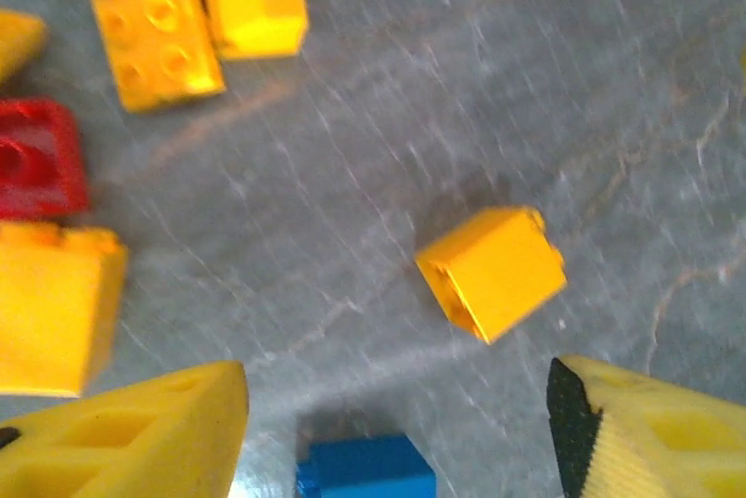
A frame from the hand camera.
Prompt: If the red brick at <37, 159> were pushed straight toward the blue brick at <364, 467>, which way would it move from the camera's view, left or right?
Options: right | left
Response: right

Prompt: In the camera's image, would moving the blue brick at <364, 467> straight to the left head it toward the yellow brick at <493, 273>?
Options: no | yes
Response: no

Prompt: After a vertical flip of this frame, where would the yellow brick at <493, 273> appear: right or left?
Options: left | right
Response: right

Prompt: With columns numbered from the right edge, is the column shift that would bring the red brick at <37, 159> to the centre negative or positive?
Options: negative | positive
Response: negative

